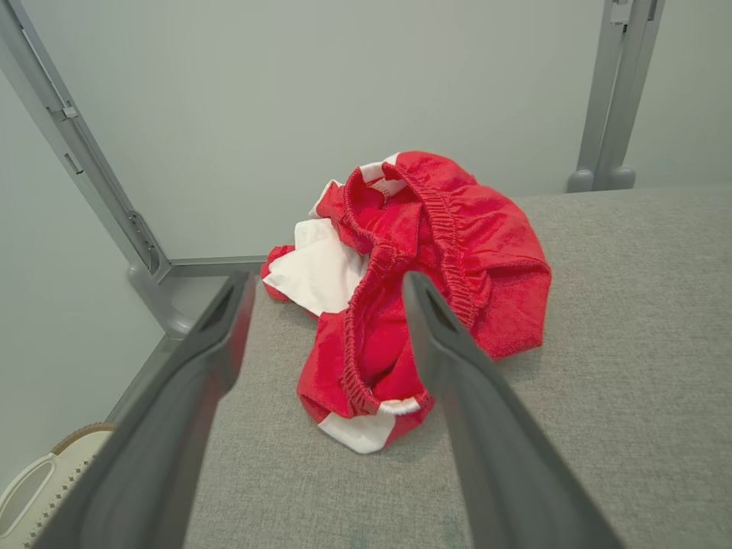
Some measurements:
> Which is at a greater distance from the camera, the spot at pixel column 33, row 164 or the spot at pixel column 145, row 167?
(A) the spot at pixel column 33, row 164
(B) the spot at pixel column 145, row 167
B
> I'm trying to tell which is farther from the camera, the spot at pixel column 317, row 153 or the spot at pixel column 573, row 237.
(A) the spot at pixel column 317, row 153
(B) the spot at pixel column 573, row 237
A
> What distance separates the spot at pixel column 595, row 181 from the camera?
(A) 5312 millimeters
(B) 700 millimeters
(C) 2704 millimeters
(D) 1376 millimeters
B
> Compute the depth of the spot at pixel column 568, row 285 in camera coordinates.
(A) 146 millimeters
(B) 305 millimeters
B
> Work out how far the spot at pixel column 510, row 447 is from the camera's viewpoint.
(A) 65 millimeters
(B) 114 millimeters
(C) 21 millimeters
(D) 37 millimeters
A
> How far apart are the spot at pixel column 145, row 167 and the spot at pixel column 510, row 447 in real space, point to point?
(A) 6316 millimeters
(B) 1766 millimeters
(C) 934 millimeters
(D) 3339 millimeters
C
